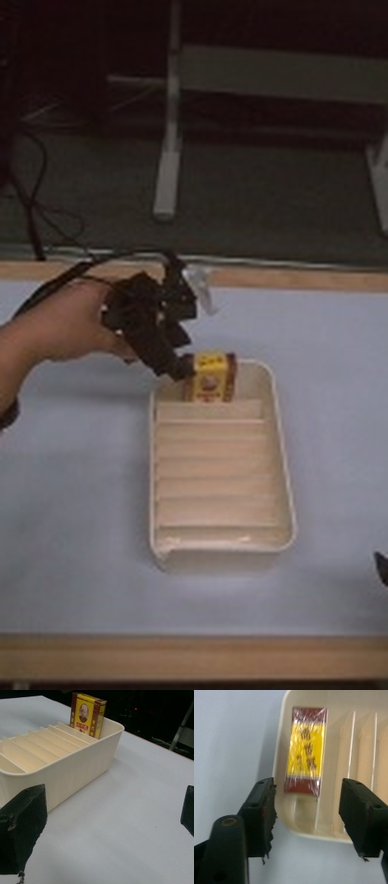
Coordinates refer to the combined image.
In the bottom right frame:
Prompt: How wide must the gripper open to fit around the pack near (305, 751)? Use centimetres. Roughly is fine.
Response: 2cm

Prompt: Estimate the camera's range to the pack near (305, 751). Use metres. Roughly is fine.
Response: 0.12m

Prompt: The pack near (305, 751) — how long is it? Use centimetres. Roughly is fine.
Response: 6cm

